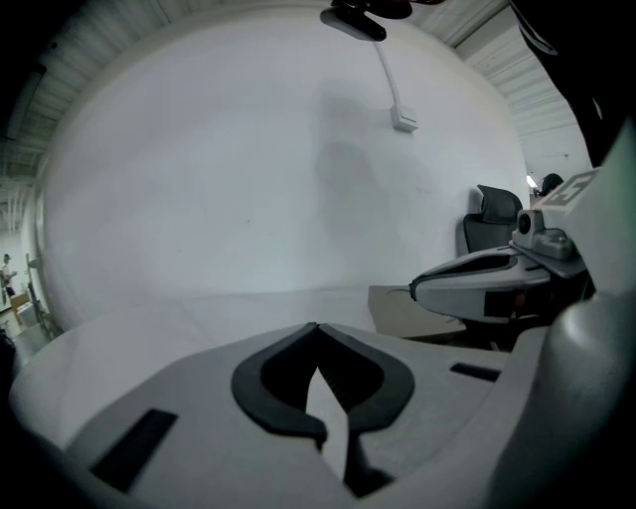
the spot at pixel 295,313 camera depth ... 32cm
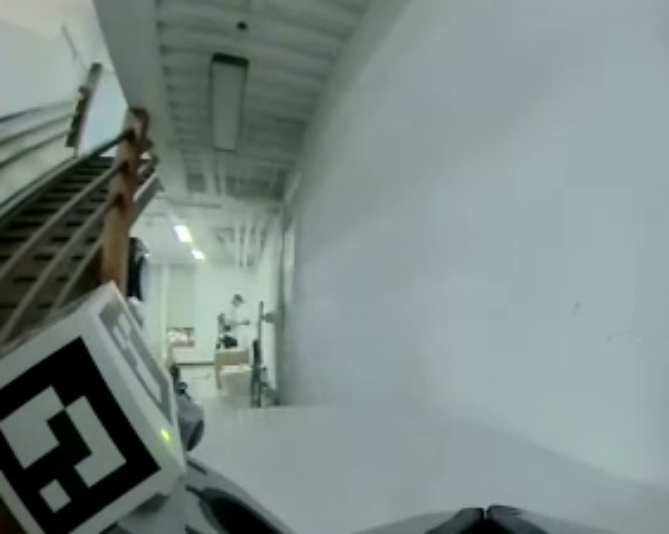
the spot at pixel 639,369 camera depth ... 28cm
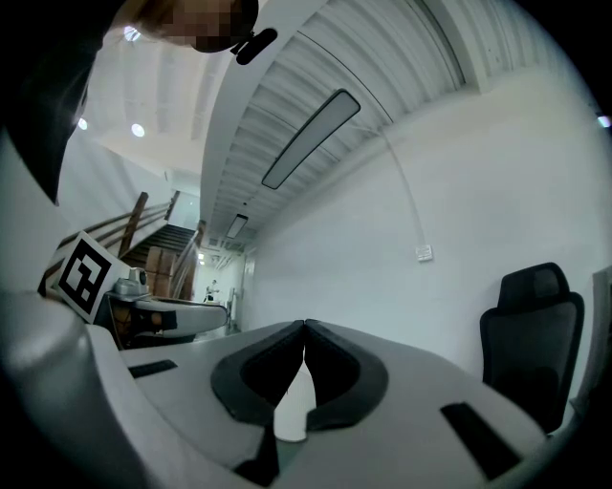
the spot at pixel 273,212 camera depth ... 296cm
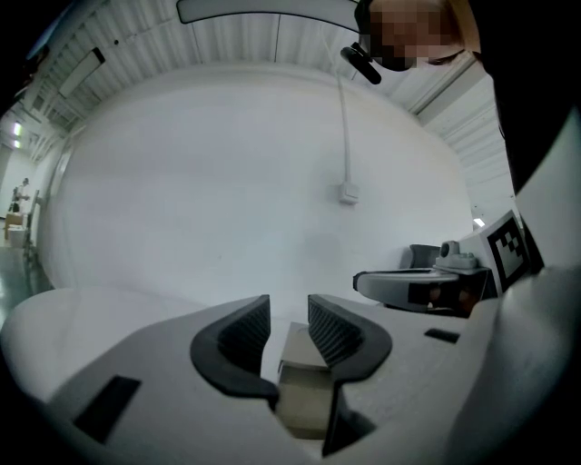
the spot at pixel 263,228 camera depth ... 56cm
